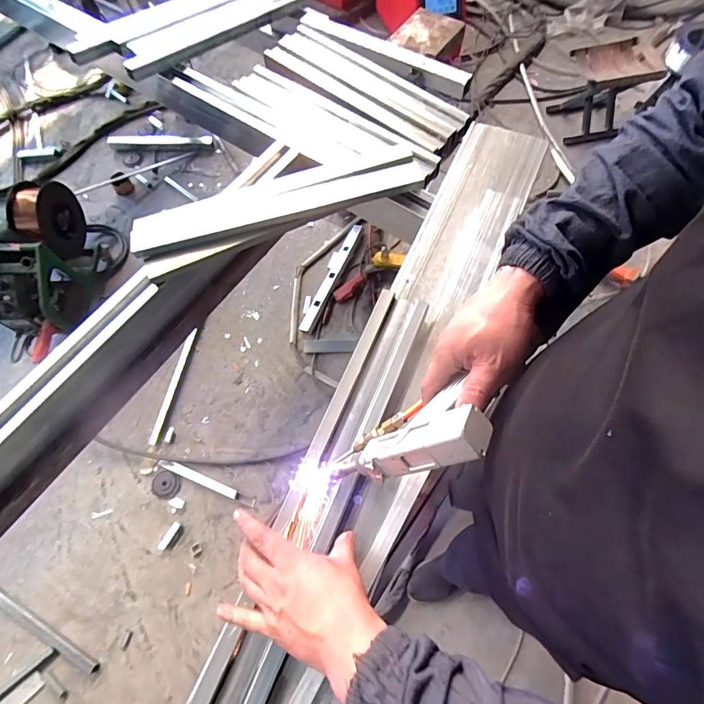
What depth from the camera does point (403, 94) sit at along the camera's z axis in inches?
38.89

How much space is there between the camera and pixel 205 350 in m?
1.56

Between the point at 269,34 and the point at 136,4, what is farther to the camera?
the point at 136,4

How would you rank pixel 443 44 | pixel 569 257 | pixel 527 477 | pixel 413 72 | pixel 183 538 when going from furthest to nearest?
pixel 183 538 > pixel 443 44 > pixel 413 72 > pixel 569 257 > pixel 527 477

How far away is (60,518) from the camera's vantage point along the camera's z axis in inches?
51.99

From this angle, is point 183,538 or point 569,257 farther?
point 183,538

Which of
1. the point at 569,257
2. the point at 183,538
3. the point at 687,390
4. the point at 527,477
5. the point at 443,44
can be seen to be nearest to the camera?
the point at 687,390

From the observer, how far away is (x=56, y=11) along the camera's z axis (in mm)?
1104

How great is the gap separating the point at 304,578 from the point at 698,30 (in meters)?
2.69

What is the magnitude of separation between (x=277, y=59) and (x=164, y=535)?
140.0 centimetres

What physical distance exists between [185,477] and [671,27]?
2.91 metres

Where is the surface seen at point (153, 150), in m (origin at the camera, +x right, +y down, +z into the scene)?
(-0.927, -0.940, 1.926)

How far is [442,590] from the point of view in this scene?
3.844 ft

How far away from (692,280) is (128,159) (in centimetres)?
226.3

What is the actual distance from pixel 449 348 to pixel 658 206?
0.21 metres

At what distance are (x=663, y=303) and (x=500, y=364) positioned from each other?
15.6 centimetres

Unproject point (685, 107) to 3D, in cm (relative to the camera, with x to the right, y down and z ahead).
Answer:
(27.1, -19.9, 33.6)

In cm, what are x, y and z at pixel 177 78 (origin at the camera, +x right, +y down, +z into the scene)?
(-40.8, -63.9, 96.4)

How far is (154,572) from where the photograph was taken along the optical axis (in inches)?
49.96

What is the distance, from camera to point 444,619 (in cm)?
121.8

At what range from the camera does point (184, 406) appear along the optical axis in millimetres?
1468

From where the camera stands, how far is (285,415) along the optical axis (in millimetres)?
1437

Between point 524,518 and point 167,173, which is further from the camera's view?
point 167,173
